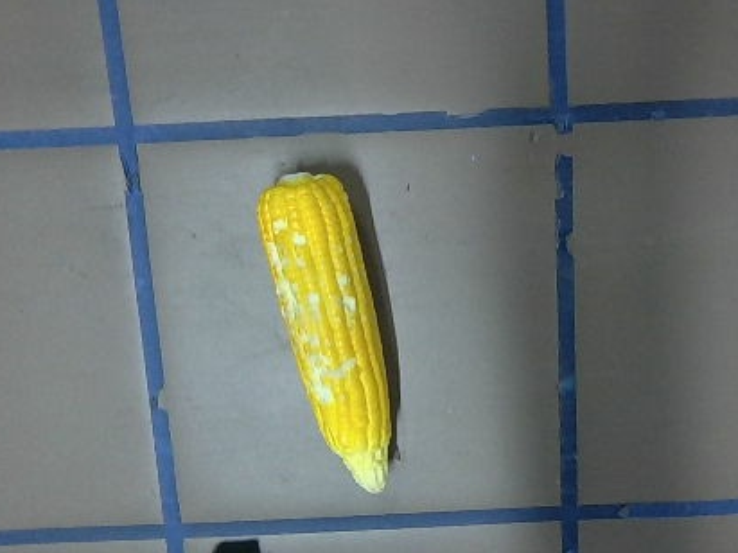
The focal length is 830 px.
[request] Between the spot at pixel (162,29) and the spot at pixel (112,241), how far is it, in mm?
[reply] 120mm
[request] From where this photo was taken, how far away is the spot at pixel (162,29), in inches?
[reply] 17.7in
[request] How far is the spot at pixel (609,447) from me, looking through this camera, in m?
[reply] 0.487m
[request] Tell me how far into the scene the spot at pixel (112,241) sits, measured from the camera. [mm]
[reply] 480mm
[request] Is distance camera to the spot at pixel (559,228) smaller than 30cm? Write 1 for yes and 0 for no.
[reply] 0
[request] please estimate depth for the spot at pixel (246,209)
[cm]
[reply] 47.0cm
